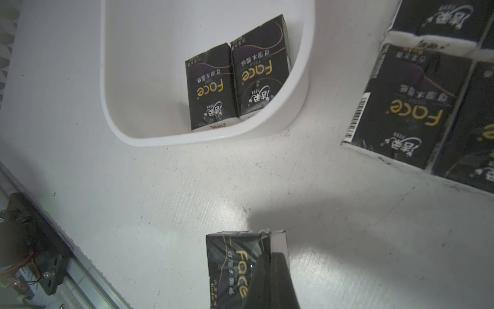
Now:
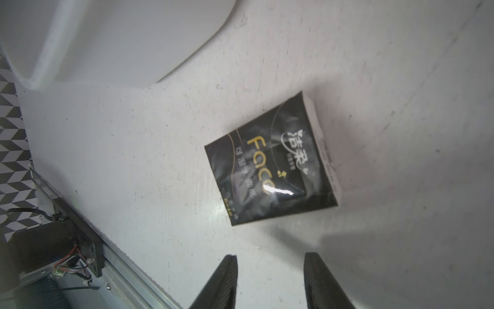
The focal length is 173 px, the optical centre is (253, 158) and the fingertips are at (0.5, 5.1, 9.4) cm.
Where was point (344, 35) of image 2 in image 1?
[349, 171]
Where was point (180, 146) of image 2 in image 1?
[209, 194]
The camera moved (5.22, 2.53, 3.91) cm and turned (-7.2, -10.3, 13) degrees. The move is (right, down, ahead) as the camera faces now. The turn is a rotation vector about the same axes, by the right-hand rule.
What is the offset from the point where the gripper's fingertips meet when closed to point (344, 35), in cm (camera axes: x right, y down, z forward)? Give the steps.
In image 1: (349, 171)
Lens distortion: small, but non-square pixels can throw off triangulation
Depth by eye ≈ 7.6 cm
Right of the camera ≈ 3.9 cm
Down from the camera ≈ -5.1 cm
From the fingertips = (right, down, depth) - fingertips = (3.9, -5.1, 7.6) - (0.5, 5.1, 9.4) = (3.4, -10.2, -1.8) cm
Between the fingers? no
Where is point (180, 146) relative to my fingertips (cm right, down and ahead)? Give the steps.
In image 1: (209, 194)
Lens distortion: small
Without the rotation = (209, 194) rotated by (7.2, 10.3, -13) degrees = (248, 176)
Shift in x = 248 - 180 = 68 px
Pixels from centre = 248 - 253 = -5 px
Depth = (focal length * move right - pixels from centre * move ahead) / shift = (173 * 5.22 - (-5) * 3.91) / 68 = (903.06 - (-19.55)) / 68 = 922.61 / 68 = 13.6 cm
Right of the camera = (x - centre x) * depth / focal length = (180 - 253) * 13.6 / 173 = -5.7 cm
Down from the camera = (y - centre y) * depth / focal length = (146 - 158) * 13.6 / 173 = -0.9 cm
From the fingertips = (right, down, depth) - fingertips = (-5.7, -0.9, 13.6) - (0.5, 5.1, 9.4) = (-6.2, -6.0, 4.2) cm
Between the fingers? no
